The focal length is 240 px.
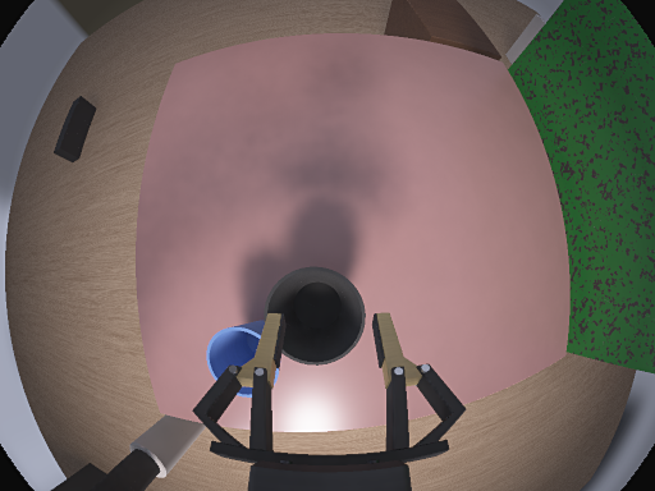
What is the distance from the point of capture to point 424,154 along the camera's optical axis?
298 mm

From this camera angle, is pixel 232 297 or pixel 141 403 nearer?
pixel 232 297

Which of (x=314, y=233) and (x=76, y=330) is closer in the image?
(x=314, y=233)

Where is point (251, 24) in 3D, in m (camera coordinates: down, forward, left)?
(-1.752, 1.242, 0.604)

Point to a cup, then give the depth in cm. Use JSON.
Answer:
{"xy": [317, 315], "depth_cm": 26.9}

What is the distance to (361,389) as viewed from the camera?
0.858 ft

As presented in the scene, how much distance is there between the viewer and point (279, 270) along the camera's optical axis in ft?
0.91

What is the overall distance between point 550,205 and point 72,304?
8.020 ft

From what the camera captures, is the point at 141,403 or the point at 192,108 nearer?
the point at 192,108

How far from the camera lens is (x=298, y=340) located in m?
0.22

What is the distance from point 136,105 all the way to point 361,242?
201.4 cm

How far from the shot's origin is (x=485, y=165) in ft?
0.98

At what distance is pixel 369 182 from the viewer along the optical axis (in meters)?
0.29

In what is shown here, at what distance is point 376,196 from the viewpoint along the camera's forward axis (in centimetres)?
29.0

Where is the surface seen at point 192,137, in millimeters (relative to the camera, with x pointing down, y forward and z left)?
(-166, 300, 208)

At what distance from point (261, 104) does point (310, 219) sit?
0.20 metres

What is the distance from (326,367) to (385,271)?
13.8cm

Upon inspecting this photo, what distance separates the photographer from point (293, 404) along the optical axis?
10.16 inches
